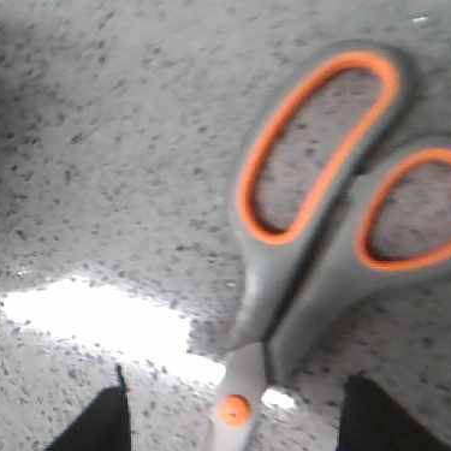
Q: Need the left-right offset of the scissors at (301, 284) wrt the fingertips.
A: That's 1.9cm to the right.
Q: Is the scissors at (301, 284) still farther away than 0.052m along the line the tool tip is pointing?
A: yes
